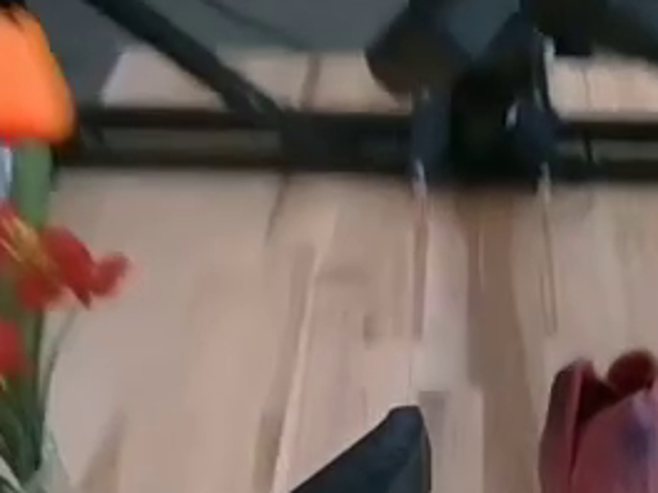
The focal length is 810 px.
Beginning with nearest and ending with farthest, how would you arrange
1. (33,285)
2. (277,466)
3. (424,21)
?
(424,21) → (33,285) → (277,466)

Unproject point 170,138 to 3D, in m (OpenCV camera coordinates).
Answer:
(-0.132, -0.093, 0.755)

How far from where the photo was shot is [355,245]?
66.0 centimetres

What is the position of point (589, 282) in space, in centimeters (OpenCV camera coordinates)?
(20.2, 2.7, 60.4)

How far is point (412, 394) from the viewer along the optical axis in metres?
0.551

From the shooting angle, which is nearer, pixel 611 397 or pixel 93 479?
pixel 611 397

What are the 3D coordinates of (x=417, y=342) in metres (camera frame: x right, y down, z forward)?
(0.065, 0.069, 0.582)

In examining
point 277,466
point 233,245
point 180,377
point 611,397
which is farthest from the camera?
point 233,245

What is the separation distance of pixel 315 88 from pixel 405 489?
74.4cm

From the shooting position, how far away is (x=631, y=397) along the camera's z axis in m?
0.178

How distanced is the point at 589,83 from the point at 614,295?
0.268 metres

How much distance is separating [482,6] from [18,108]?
167 mm

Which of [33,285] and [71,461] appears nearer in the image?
[33,285]

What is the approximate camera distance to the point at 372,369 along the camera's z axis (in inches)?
22.40

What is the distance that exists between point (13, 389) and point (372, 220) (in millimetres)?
372

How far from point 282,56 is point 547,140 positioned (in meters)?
0.304

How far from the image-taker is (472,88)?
672 millimetres

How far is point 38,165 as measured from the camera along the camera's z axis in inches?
12.63

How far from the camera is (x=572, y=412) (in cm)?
18.5

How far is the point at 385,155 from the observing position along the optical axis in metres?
0.710

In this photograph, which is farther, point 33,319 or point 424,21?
point 33,319

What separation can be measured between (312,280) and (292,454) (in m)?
0.152

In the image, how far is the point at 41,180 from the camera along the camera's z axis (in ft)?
1.062
